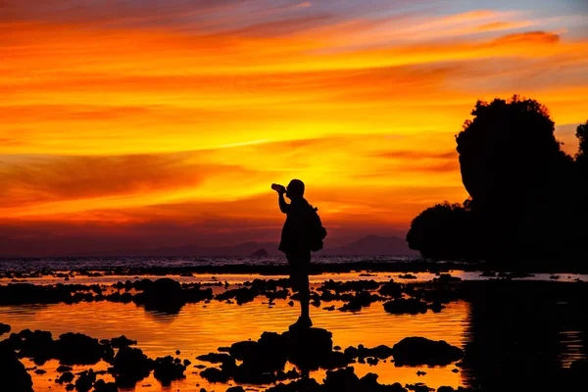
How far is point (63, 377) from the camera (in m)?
16.766
